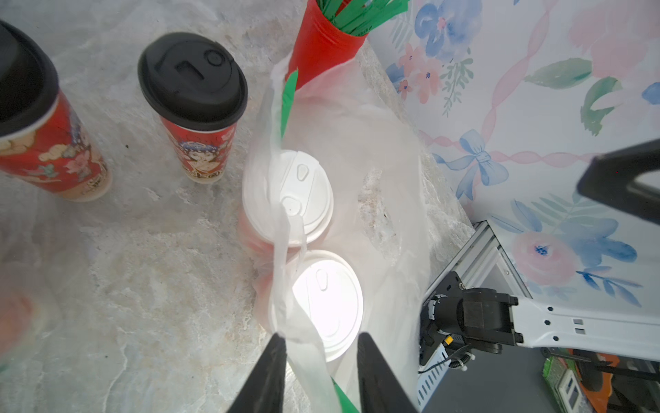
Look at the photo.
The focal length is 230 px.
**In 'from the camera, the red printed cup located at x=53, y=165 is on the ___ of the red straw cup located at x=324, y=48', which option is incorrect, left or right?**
right

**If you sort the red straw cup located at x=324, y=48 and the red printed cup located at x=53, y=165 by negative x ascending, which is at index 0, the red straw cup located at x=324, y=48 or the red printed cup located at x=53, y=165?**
the red straw cup

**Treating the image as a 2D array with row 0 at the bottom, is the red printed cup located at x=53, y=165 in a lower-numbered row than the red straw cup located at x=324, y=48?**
yes

